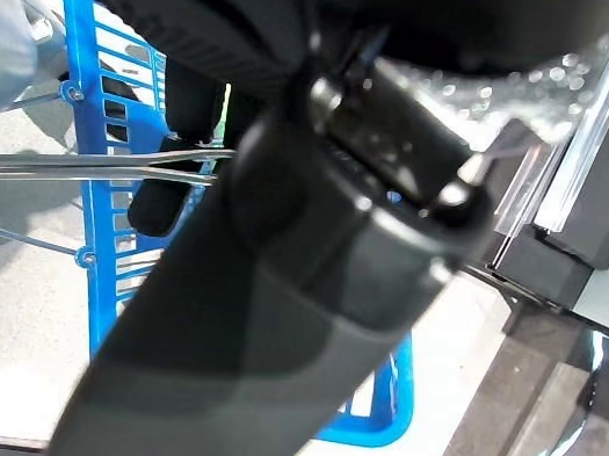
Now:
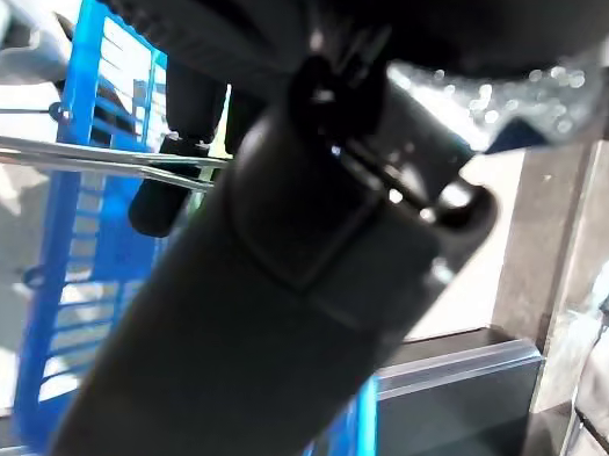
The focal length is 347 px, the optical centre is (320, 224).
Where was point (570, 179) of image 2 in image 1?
[533, 381]
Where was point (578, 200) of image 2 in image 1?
[535, 401]
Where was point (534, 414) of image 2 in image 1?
out of view
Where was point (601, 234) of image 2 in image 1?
[543, 432]
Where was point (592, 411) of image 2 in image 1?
out of view
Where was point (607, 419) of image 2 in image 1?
out of view
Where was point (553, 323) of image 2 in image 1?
out of view
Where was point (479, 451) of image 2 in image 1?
out of view
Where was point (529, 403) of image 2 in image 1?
out of view
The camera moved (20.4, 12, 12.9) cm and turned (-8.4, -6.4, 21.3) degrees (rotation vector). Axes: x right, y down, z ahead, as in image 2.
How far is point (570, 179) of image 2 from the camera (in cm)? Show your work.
Same point in image 1: (533, 381)
Lens distortion: small
With the camera's turn undone = (533, 381) rotated by (8.4, 6.4, -21.3) degrees = (617, 238)
Parallax in y = 238 - 179 = 59 px
Pixels from centre = 238 - 224 = 14 px
Depth = (focal length * move down - pixels from centre * move ahead) / parallax = (347 * 12 - 14 * 12.9) / 59 = (4164 - 180.6) / 59 = 3983.4 / 59 = 67.5 cm
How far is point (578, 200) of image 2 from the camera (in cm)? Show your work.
Same point in image 1: (535, 401)
Lens distortion: small
With the camera's turn undone = (535, 401) rotated by (8.4, 6.4, -21.3) degrees = (624, 256)
Parallax in y = 256 - 200 = 56 px
Pixels from centre = 256 - 224 = 32 px
Depth = (focal length * move down - pixels from centre * move ahead) / parallax = (347 * 12 - 32 * 12.9) / 56 = (4164 - 412.8) / 56 = 3751.2 / 56 = 67.0 cm
